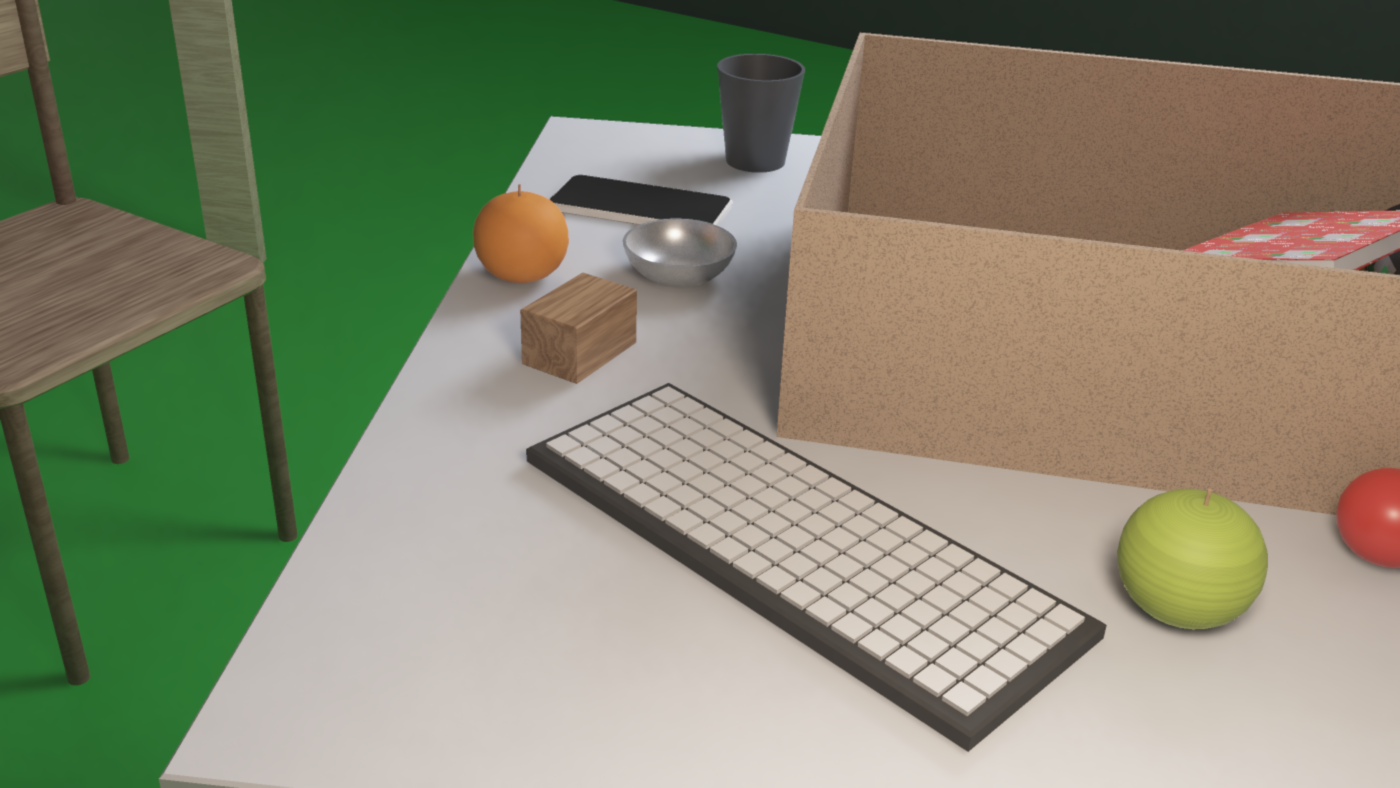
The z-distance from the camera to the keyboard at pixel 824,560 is 0.8 meters.
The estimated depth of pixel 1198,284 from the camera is 0.9 meters.
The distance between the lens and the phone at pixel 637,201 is 1.3 meters.
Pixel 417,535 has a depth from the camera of 0.9 meters.
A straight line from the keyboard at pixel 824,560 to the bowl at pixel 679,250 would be 0.4 meters long.
